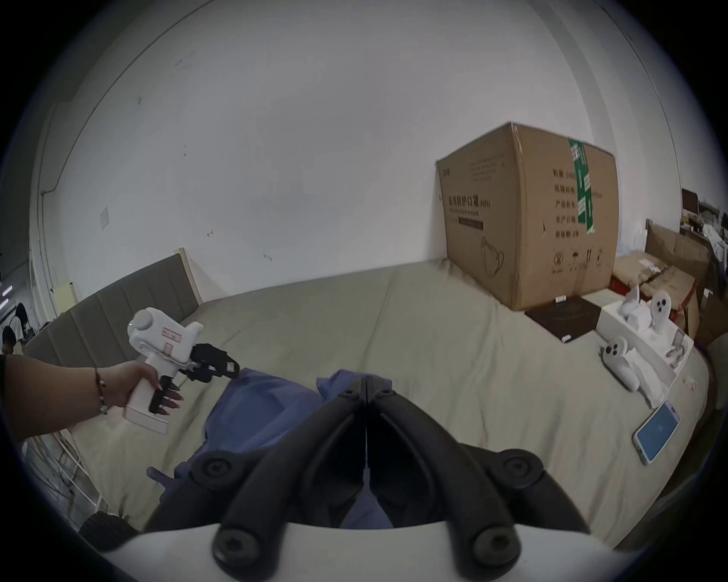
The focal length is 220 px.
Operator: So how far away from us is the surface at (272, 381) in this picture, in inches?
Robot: approximately 15.0in
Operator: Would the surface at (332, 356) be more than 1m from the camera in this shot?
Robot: no
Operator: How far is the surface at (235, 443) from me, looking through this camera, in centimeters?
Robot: approximately 25.2cm
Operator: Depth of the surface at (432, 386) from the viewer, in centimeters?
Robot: approximately 34.2cm
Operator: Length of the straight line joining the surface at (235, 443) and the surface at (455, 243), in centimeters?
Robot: approximately 101.2cm
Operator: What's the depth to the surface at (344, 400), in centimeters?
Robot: approximately 8.7cm
